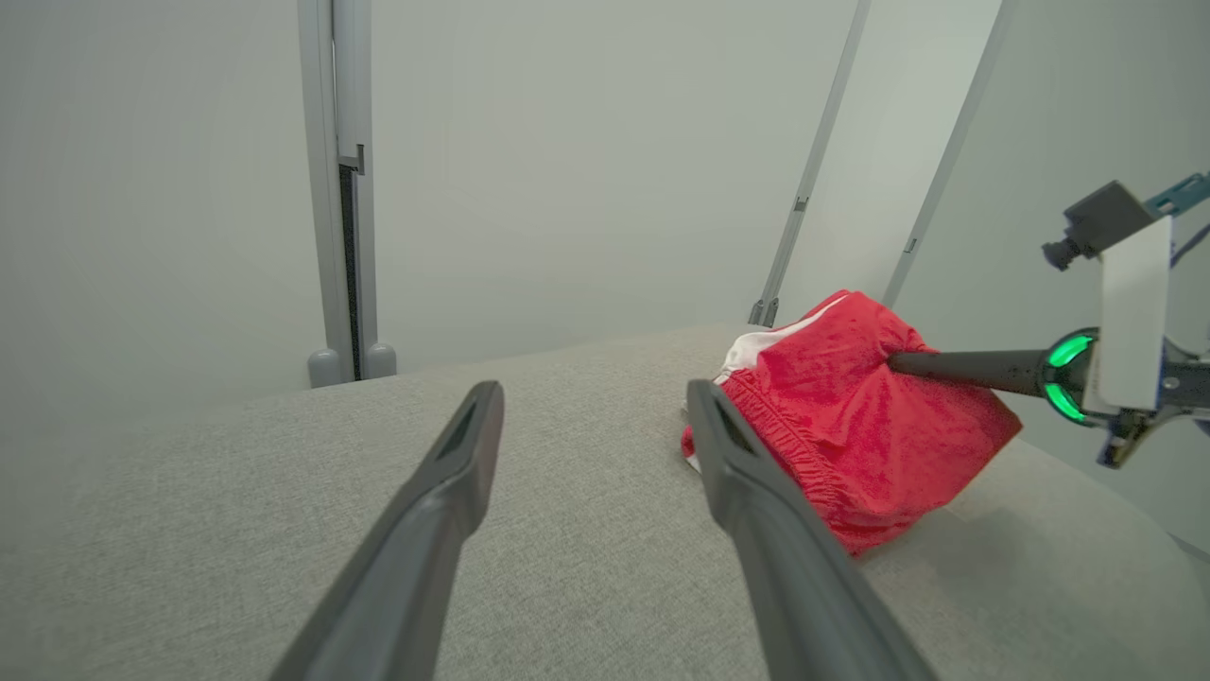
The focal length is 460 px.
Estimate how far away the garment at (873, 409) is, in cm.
25.8
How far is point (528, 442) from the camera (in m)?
0.295
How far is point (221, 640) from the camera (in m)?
0.158
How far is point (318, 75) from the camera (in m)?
0.490
